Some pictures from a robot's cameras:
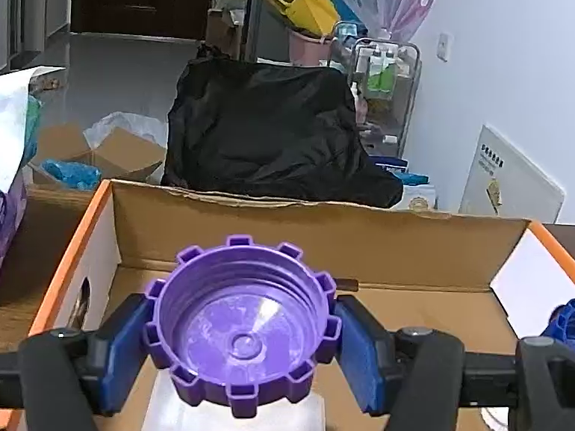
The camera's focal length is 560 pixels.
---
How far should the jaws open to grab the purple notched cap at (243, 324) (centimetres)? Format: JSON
{"estimate_cm": 4.9}
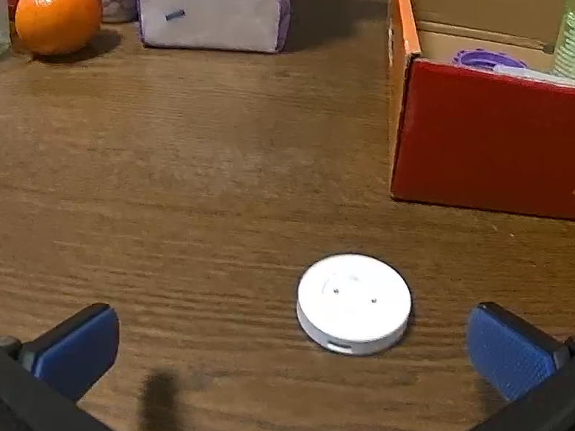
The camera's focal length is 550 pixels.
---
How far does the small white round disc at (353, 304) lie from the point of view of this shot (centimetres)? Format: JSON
{"estimate_cm": 18.9}
